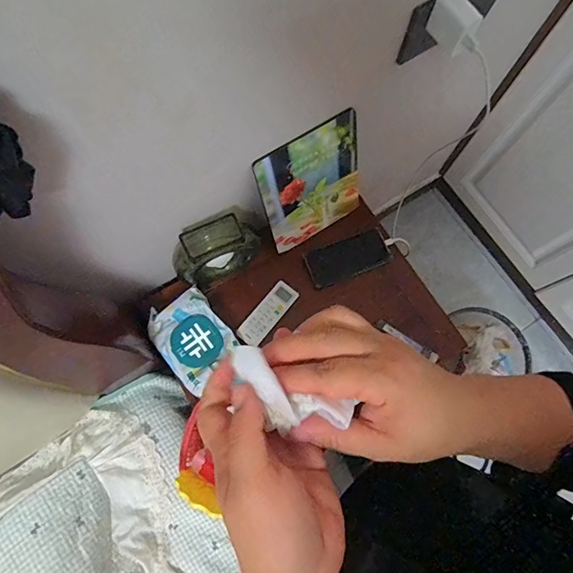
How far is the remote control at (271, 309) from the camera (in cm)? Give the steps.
Opposite edges: (290, 286), (244, 342)
Physical span parallel to the image plane ≈ 13.8 cm
Span in the image = √((290 − 244)² + (342 − 286)²) = 72 px
Focal length ≈ 420 px
Distance from the camera = focal length × physical span / span in the image = 420 × 13.8 / 72 = 80.5 cm
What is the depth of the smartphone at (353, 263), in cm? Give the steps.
Opposite edges: (309, 273), (385, 244)
Physical span parallel to the image plane ≈ 16.7 cm
Span in the image = √((385 − 309)² + (273 − 244)²) = 81 px
Distance from the camera = focal length × physical span / span in the image = 420 × 16.7 / 81 = 86.6 cm
